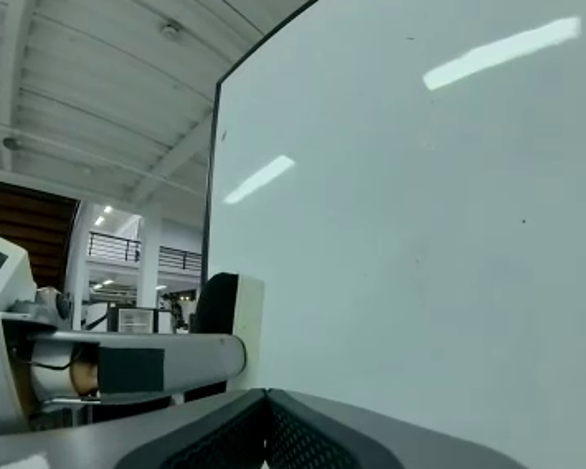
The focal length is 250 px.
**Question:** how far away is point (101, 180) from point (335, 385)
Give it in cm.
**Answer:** 283.7

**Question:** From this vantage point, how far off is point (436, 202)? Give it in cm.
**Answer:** 19.2

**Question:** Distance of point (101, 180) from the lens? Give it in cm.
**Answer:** 212.9

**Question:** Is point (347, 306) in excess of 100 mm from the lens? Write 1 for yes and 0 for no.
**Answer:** 1

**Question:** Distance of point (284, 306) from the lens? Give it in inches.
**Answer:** 10.4

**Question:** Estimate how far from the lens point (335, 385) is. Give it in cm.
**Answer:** 20.1

